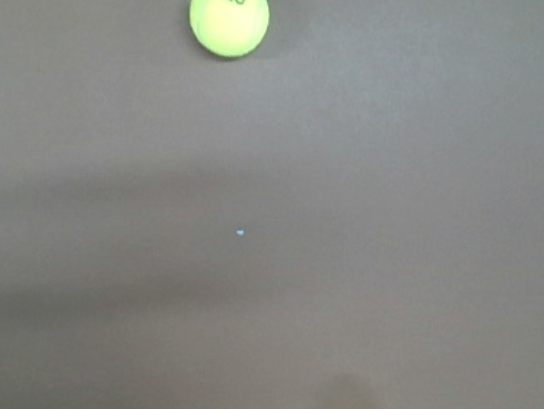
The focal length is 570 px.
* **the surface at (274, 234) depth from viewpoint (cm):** 56
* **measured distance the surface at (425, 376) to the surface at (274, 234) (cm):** 22
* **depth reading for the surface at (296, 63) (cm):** 54
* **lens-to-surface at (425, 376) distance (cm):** 59
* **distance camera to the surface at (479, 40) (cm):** 54
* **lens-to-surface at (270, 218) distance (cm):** 56
